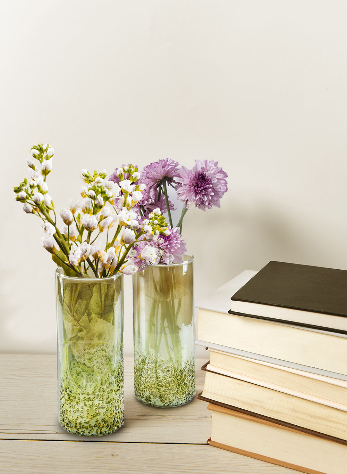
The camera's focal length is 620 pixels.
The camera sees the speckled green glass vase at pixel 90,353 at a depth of 30.3 inches.
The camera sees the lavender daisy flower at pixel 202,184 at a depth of 32.5 inches.
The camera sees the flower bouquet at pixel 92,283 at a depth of 30.0 inches.
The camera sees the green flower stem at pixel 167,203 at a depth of 33.8 inches.
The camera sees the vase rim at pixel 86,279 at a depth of 29.9 inches.
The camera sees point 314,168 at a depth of 37.7 inches.
